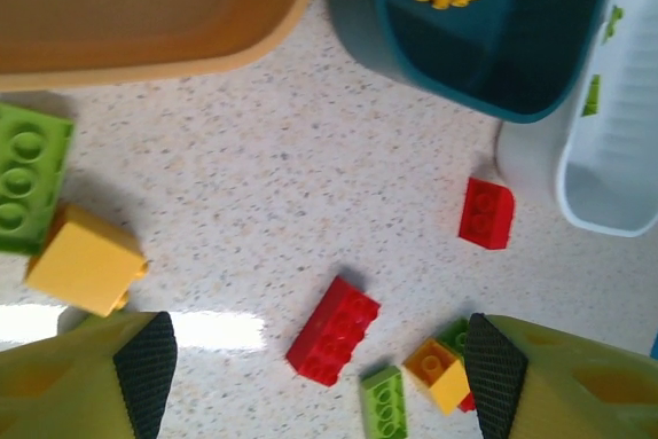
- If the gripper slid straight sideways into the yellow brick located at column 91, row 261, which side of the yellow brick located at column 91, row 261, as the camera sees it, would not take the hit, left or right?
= left
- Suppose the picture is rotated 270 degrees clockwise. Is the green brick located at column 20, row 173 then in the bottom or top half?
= bottom
